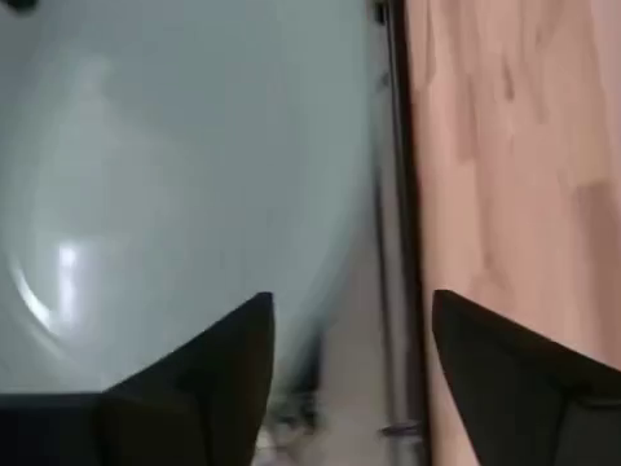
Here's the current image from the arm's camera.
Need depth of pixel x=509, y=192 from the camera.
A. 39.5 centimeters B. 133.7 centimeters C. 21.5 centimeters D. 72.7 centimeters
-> A. 39.5 centimeters
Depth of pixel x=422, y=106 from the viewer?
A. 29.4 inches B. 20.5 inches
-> B. 20.5 inches
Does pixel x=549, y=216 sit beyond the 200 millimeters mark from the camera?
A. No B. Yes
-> B. Yes
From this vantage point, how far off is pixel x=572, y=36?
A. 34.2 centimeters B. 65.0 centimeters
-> A. 34.2 centimeters
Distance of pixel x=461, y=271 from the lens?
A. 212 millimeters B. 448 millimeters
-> B. 448 millimeters
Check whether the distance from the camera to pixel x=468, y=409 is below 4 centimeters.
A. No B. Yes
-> A. No
